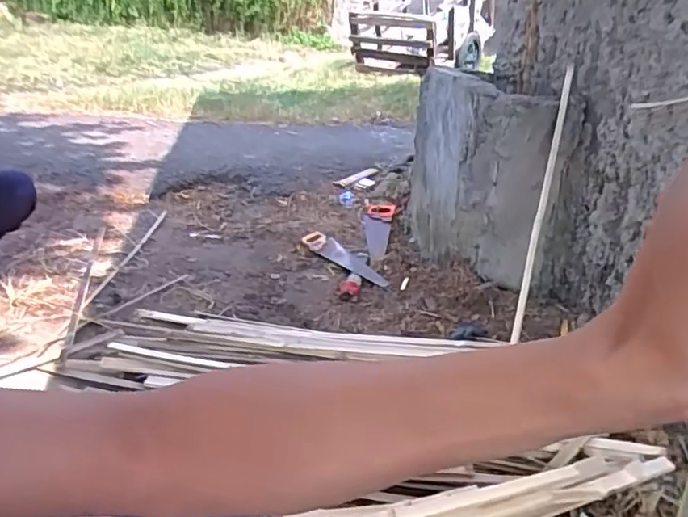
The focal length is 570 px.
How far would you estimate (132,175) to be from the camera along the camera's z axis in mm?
2512

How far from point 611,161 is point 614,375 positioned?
1313 millimetres

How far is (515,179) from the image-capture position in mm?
1579

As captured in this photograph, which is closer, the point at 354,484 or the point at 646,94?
the point at 354,484

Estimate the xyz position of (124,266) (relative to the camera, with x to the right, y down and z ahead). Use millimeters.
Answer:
(-718, 28, 1858)

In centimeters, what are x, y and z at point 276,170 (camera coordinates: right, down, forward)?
(-31.2, -40.5, 262.3)

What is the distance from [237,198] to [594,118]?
59.37 inches

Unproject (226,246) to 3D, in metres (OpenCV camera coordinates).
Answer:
(-0.431, -0.043, 2.080)

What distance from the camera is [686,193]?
223 mm

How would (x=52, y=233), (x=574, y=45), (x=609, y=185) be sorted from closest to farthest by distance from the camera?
(x=609, y=185), (x=574, y=45), (x=52, y=233)

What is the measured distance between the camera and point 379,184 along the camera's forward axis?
2551 mm

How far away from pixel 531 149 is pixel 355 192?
1079mm

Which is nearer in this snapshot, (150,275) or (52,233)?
(150,275)

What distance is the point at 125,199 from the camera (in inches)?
95.07

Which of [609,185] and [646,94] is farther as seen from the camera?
[609,185]

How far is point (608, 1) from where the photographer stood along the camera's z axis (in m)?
1.411

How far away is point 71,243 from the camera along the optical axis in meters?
1.994

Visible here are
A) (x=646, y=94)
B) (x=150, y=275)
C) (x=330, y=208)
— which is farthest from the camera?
(x=330, y=208)

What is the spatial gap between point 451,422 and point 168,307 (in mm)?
1532

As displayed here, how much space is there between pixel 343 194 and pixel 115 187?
991 mm

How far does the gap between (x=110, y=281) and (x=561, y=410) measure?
1717 millimetres

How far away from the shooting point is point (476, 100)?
158.2 centimetres

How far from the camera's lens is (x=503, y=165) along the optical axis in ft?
5.158
